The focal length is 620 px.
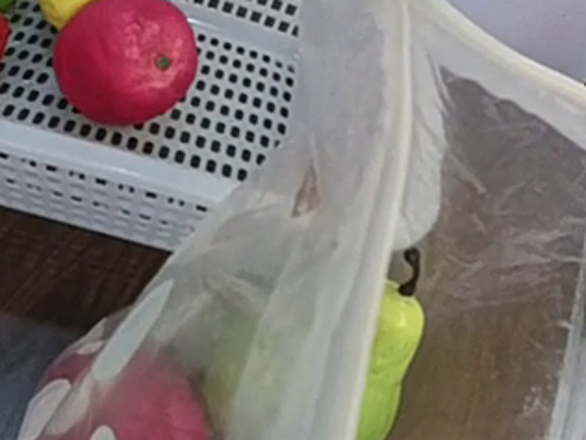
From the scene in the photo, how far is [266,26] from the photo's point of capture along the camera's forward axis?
43.0 cm

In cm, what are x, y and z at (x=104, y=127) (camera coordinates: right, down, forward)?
(-10.6, -5.4, 34.3)

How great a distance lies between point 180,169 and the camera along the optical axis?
0.725 ft

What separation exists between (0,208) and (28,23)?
14.9cm

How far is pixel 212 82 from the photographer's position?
398mm

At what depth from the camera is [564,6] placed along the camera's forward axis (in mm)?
559

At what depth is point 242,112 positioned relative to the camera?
39.2cm

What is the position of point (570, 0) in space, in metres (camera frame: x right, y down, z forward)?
(0.268, -0.222, 0.552)

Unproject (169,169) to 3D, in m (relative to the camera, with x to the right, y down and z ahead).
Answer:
(-0.044, -0.018, 0.219)

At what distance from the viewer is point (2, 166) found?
24.4 cm

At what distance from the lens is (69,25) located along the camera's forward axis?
1.017 ft

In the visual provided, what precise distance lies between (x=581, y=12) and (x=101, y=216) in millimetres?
505

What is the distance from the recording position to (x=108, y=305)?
293 mm

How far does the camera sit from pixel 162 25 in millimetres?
318
